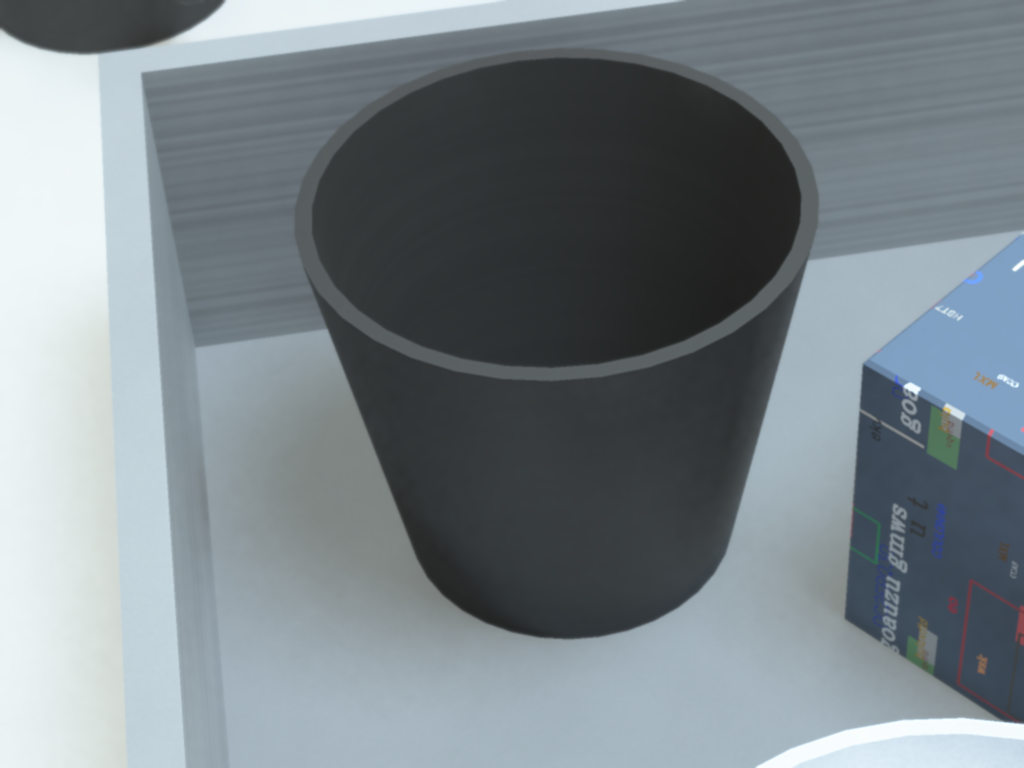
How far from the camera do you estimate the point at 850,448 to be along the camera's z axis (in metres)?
0.46

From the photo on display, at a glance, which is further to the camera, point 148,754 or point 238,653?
point 238,653

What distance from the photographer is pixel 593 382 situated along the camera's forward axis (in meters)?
0.37

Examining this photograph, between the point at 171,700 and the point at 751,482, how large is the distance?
160 mm

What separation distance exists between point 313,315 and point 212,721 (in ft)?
0.42

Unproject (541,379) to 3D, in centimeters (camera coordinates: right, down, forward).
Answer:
(0.5, -0.1, 36.6)

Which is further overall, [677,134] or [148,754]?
[677,134]

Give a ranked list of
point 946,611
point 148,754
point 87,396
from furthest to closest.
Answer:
point 87,396 > point 946,611 > point 148,754

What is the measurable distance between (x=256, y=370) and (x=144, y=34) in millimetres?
131

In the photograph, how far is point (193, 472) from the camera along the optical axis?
430mm

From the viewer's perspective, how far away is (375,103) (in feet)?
1.39

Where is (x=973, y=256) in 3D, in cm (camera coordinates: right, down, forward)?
(10.0, -2.8, 50.3)

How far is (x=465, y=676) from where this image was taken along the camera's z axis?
425mm

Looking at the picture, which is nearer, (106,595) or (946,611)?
(946,611)

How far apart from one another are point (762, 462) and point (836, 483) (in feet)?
0.05

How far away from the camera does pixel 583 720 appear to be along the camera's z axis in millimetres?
416

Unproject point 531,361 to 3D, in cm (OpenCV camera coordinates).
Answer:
(0.4, -0.5, 46.5)

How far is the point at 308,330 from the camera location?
496 mm

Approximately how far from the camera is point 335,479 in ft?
1.52

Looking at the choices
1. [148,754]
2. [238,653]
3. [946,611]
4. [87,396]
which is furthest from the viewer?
[87,396]

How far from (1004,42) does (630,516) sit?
14.2 cm

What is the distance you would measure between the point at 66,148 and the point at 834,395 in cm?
19.9

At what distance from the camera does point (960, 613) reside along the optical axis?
40.2 cm
